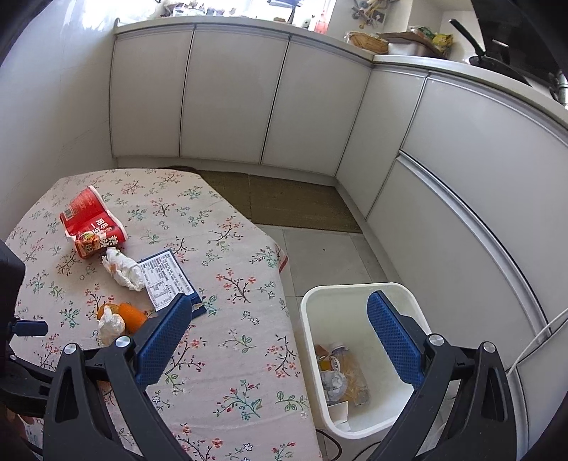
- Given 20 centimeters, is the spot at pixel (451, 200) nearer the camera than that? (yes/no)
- No.
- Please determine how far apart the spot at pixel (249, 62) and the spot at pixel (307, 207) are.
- 70.1 centimeters.
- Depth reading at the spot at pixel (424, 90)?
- 47.9 centimeters.
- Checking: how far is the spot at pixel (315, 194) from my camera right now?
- 108.8 centimeters.
